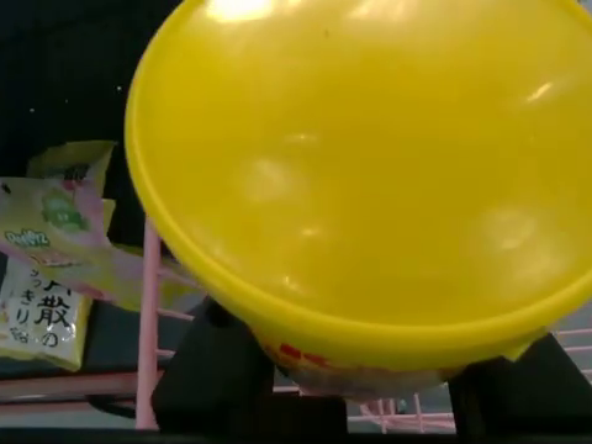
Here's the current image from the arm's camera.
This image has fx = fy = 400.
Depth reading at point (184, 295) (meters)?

0.406 meters.

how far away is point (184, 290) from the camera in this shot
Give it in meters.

0.398 meters.

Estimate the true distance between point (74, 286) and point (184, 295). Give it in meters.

0.105 meters.

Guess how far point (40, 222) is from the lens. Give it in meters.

0.312 meters.

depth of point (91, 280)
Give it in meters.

0.380 meters.

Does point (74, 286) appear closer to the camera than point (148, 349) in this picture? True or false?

False.

